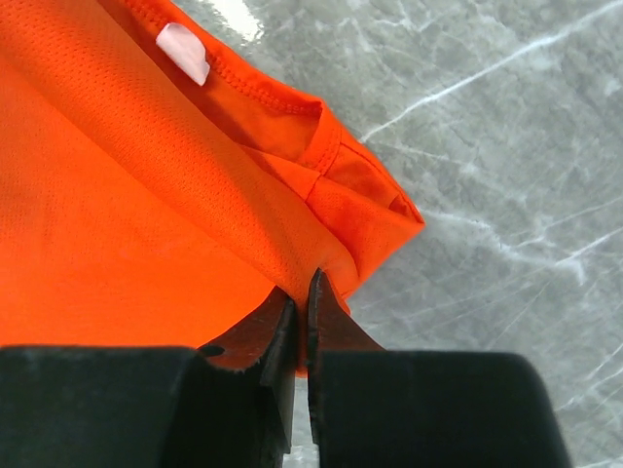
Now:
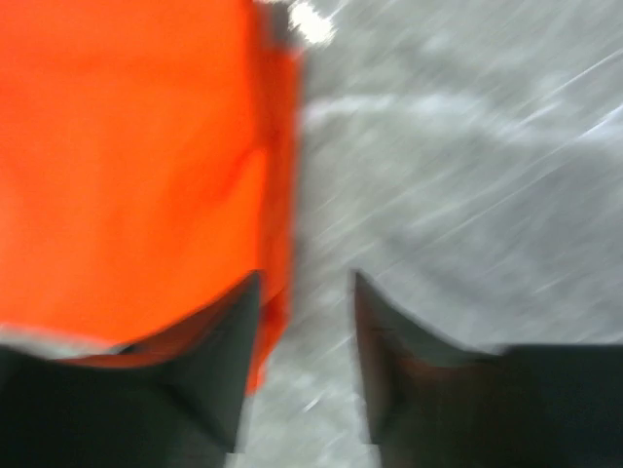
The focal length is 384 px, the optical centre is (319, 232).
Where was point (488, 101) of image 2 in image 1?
[496, 225]
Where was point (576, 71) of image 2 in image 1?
[563, 215]
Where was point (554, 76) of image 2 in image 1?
[547, 216]
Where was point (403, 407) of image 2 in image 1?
on the gripper
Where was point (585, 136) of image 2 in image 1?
[557, 264]
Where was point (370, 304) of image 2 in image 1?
on the gripper
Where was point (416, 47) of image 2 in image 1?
[451, 169]
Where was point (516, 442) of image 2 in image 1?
on the gripper
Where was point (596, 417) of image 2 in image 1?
on the gripper
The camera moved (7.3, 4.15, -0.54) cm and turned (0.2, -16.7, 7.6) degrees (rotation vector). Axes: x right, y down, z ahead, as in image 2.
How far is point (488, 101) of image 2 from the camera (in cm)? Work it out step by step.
Same point in image 1: (496, 225)
Lens distortion: small
Corrected for the turn = (496, 225) rotated by (-0.2, 16.7, -7.6) degrees = (654, 188)
Parallax in x = 654 - 488 = 166 px
Pixels from centre = 654 - 319 = 335 px
Depth = (focal length * move right - pixels from centre * move ahead) / parallax = (384 * 7.3 - 335 * (-0.54)) / 166 = (2803.2 - (-180.9)) / 166 = 2984.1 / 166 = 18.0 cm
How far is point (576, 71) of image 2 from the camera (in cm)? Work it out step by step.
Same point in image 1: (563, 215)
Lens distortion: small
Corrected for the turn = (563, 215) rotated by (-0.2, 16.7, -7.6) degrees = (756, 161)
Parallax in x = 756 - 576 = 180 px
Pixels from centre = 756 - 319 = 437 px
Depth = (focal length * move right - pixels from centre * move ahead) / parallax = (384 * 7.3 - 437 * (-0.54)) / 180 = (2803.2 - (-235.98)) / 180 = 3039.18 / 180 = 16.9 cm
